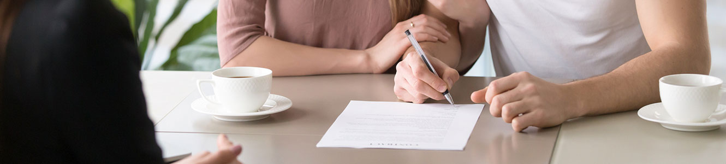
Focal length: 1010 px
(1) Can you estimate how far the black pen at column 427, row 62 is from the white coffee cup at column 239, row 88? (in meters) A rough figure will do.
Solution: 0.3 meters
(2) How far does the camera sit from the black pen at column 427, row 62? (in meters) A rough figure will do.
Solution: 1.5 meters
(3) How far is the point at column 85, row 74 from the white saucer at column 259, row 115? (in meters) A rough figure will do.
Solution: 0.5 meters
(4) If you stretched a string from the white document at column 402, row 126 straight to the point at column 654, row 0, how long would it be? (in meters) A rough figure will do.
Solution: 0.5 meters
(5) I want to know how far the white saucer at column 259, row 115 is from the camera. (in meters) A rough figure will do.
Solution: 1.4 meters
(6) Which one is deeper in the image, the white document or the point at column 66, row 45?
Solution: the white document
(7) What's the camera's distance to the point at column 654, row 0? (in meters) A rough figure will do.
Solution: 1.6 meters
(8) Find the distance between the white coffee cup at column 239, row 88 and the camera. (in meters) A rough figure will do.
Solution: 1.4 meters
